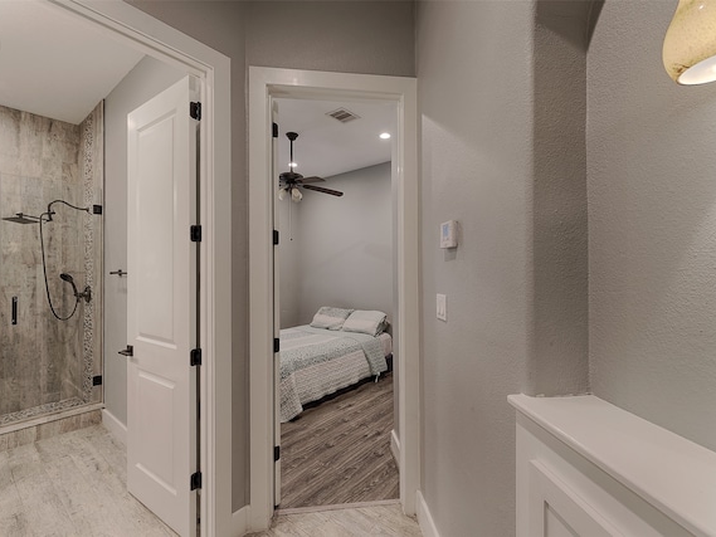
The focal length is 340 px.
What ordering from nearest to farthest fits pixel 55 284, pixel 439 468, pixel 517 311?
1. pixel 517 311
2. pixel 439 468
3. pixel 55 284

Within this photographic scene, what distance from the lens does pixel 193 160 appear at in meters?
1.71

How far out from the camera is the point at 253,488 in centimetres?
183

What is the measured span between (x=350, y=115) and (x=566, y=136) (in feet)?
9.20

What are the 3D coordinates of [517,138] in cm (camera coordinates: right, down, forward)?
(44, -36, 93)

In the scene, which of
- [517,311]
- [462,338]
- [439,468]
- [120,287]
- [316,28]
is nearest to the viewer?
[517,311]

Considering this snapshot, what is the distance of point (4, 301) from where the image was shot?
10.4 ft

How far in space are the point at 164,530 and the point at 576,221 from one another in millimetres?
2396

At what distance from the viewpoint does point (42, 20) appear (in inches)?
83.6

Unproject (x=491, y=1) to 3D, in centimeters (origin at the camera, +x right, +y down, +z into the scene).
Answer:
(42, -85, 108)

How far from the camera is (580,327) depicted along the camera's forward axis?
890 mm

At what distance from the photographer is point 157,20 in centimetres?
147

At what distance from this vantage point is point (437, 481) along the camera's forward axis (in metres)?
1.60

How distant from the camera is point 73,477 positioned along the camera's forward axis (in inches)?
92.1

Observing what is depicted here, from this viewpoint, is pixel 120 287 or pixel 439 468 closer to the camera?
pixel 439 468

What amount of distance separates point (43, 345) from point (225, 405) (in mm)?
2856

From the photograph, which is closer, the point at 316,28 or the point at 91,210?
the point at 316,28

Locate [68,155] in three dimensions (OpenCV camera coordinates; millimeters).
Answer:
(-2839, -1113, 3437)

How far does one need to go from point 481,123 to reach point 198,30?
1.41m

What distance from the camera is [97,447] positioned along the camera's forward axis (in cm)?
272

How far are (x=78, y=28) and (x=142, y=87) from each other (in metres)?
0.43

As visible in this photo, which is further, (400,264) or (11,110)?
(11,110)

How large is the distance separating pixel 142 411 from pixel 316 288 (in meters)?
3.99
